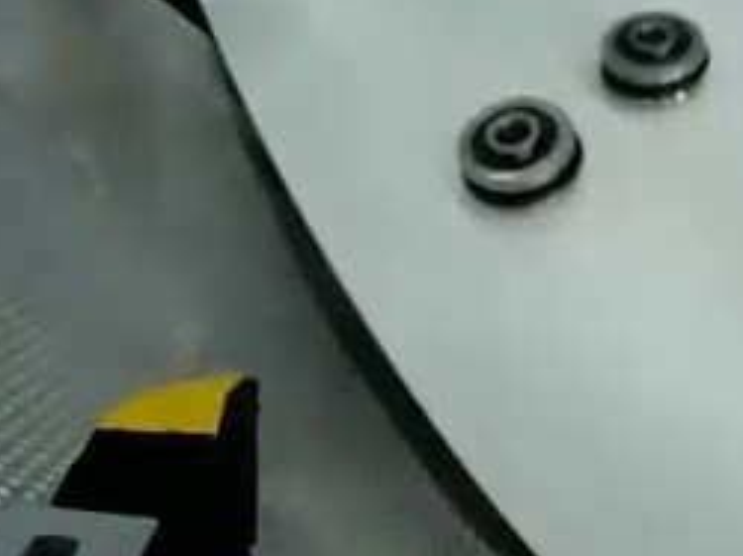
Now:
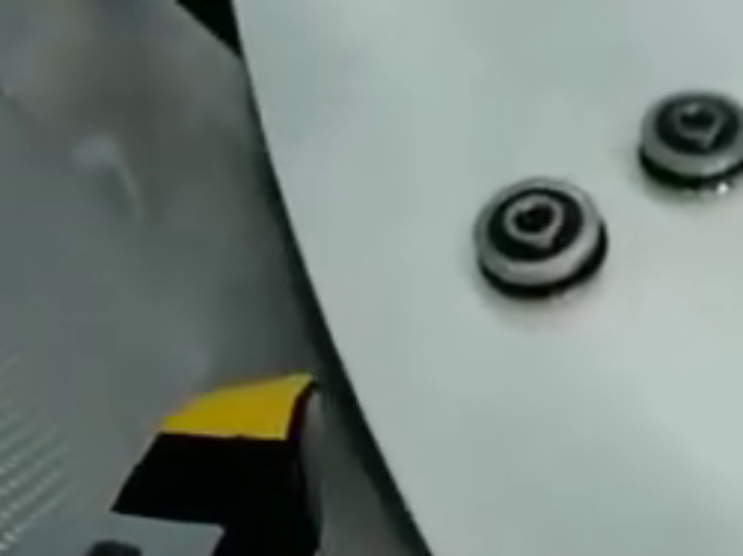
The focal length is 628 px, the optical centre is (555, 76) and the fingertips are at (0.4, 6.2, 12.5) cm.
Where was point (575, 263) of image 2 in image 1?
[553, 170]
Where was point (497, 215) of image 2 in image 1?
[479, 132]
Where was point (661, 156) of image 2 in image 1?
[621, 69]
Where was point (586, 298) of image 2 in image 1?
[566, 204]
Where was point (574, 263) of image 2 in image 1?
[552, 171]
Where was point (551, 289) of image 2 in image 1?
[532, 196]
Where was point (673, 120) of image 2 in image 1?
[629, 38]
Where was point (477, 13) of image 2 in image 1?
out of view
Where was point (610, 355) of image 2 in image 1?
[594, 263]
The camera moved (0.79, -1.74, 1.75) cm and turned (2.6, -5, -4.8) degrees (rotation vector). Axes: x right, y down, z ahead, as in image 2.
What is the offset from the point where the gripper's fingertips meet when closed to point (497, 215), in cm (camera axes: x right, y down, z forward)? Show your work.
Match in image 1: (479, 132)
Lens distortion: small
Corrected for the turn = (479, 132) rotated by (-2.6, 5, 4.8) degrees = (528, 156)
Disparity in y = 156 - 215 = -59 px
Pixels from centre = 156 - 76 = 80 px
Depth = (focal length · move down - pixels from centre · move ahead) / disparity = (628 · (-1.74) - 80 · 1.75) / (-59) = (-1092.72 - 140) / (-59) = -1232.72 / (-59) = 20.9 cm
Right of the camera = (x - centre x) · depth / focal length = (497 - 555) · 20.9 / 628 = -1.9 cm
Down from the camera = (y - centre y) · depth / focal length = (215 - 76) · 20.9 / 628 = 4.6 cm
From the fingertips = (right, down, depth) - fingertips = (-1.9, 4.6, 20.9) - (0.4, 6.2, 12.5) = (-2.3, -1.6, 8.4) cm
Between the fingers? no
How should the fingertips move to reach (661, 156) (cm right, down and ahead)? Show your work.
Match in image 1: (621, 69)
Lens distortion: small
Corrected for the turn = (621, 69) rotated by (-2.6, 5, 4.8) degrees = (676, 106)
Disparity in y = 106 - 156 = -50 px
Pixels from centre = 106 - 76 = 30 px
Depth = (focal length · move down - pixels from centre · move ahead) / disparity = (628 · (-1.74) - 30 · 1.75) / (-50) = (-1092.72 - 52.5) / (-50) = -1145.22 / (-50) = 22.9 cm
Right of the camera = (x - centre x) · depth / focal length = (661 - 555) · 22.9 / 628 = 3.9 cm
Down from the camera = (y - centre y) · depth / focal length = (156 - 76) · 22.9 / 628 = 2.9 cm
From the fingertips = (right, down, depth) - fingertips = (3.9, 2.9, 22.9) - (0.4, 6.2, 12.5) = (3.5, -3.3, 10.4) cm
Between the fingers? no
